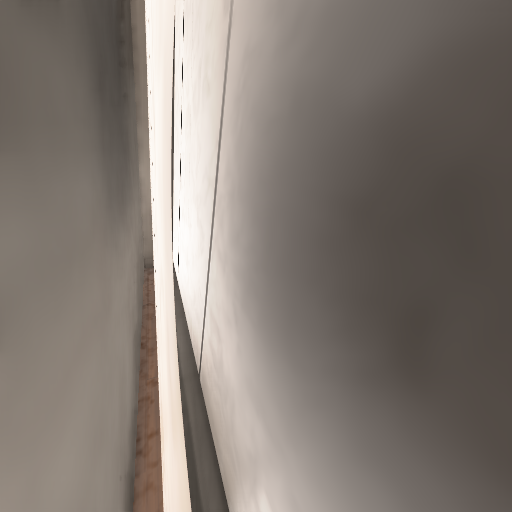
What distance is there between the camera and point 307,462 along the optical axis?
6.9 centimetres

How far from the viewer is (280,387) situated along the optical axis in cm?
8.3

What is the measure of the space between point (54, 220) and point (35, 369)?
0.138 m

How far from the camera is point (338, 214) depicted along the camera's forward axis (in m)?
0.054

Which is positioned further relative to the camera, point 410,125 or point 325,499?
point 325,499

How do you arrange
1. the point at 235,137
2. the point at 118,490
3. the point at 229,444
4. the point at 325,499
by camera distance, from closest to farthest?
the point at 325,499, the point at 235,137, the point at 229,444, the point at 118,490

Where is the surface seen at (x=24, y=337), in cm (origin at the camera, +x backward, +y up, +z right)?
(-15.1, -6.2, -17.6)

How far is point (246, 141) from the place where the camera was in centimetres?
10.5

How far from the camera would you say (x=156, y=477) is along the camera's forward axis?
0.787 m

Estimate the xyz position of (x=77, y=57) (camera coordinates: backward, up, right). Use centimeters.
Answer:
(-28.7, 28.8, -25.9)

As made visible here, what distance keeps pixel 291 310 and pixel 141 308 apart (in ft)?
5.709

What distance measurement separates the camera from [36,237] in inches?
6.72

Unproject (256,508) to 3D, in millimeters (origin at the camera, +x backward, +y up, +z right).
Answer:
(-107, -136, 0)

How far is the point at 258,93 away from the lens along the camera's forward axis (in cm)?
9.2

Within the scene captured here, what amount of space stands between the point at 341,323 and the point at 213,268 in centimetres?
12.9

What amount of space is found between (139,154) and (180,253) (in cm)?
189.1

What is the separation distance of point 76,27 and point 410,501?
0.540 meters

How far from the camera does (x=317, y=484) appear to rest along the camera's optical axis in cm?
6.5

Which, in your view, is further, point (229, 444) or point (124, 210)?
point (124, 210)

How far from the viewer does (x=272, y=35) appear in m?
0.080

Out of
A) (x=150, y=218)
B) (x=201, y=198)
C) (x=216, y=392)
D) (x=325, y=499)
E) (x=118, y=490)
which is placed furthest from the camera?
(x=150, y=218)

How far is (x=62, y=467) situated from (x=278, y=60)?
38.0 centimetres

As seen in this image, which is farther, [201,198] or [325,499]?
[201,198]
